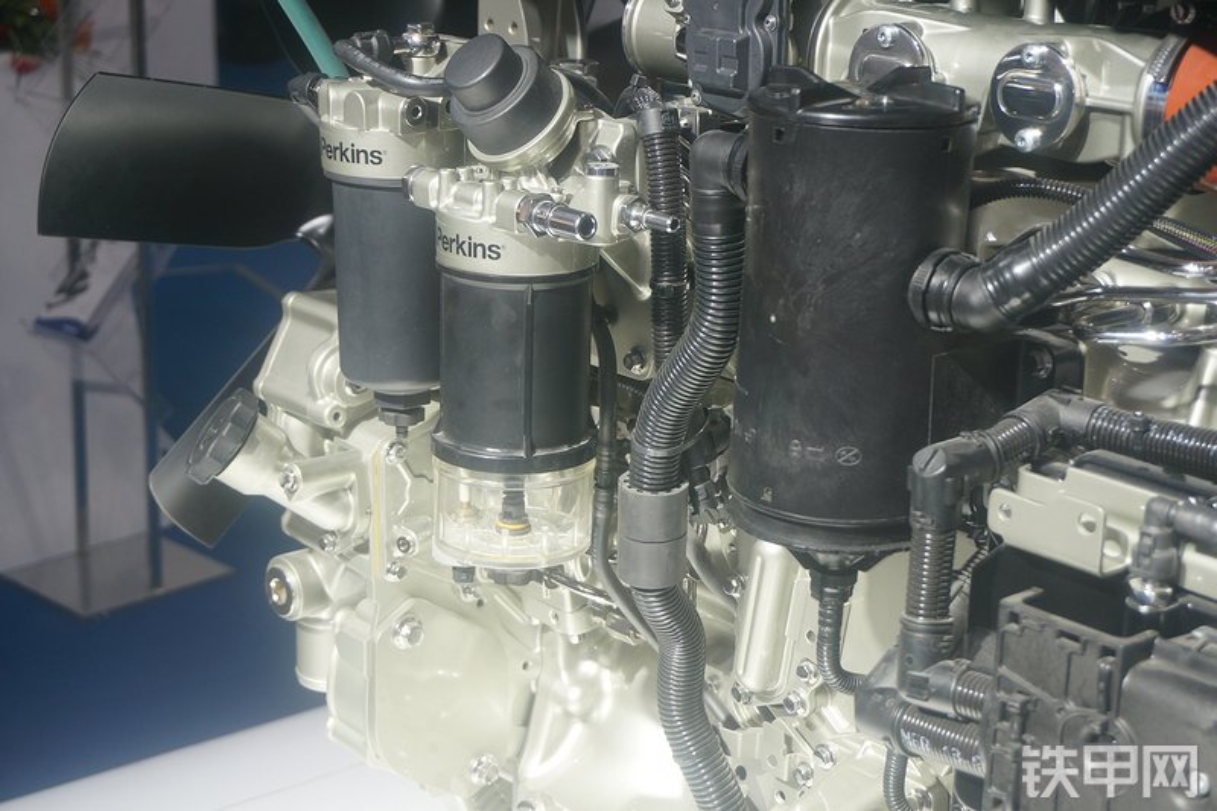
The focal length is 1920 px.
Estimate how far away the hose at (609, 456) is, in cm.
127.1
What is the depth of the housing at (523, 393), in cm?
122.1
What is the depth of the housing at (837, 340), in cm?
115.1
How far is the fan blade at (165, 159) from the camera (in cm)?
166.8
